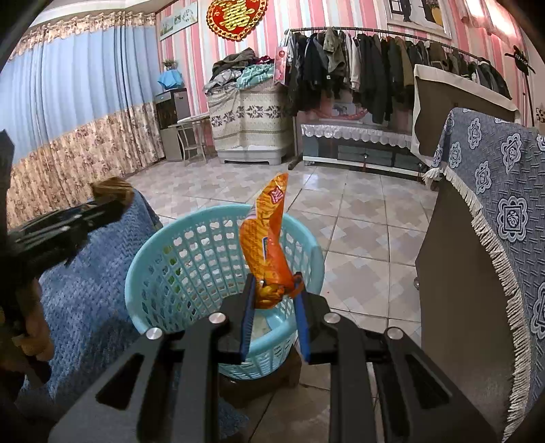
Q1. Please tell me whether the surface at (x=243, y=352) or the surface at (x=418, y=283) is farther from the camera. Format: JSON
A1. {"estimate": "surface at (x=418, y=283)"}

Q2. Locate an orange snack wrapper with one point. Format: JSON
A2. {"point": [266, 245]}

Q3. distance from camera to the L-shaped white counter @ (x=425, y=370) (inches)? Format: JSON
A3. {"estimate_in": null}

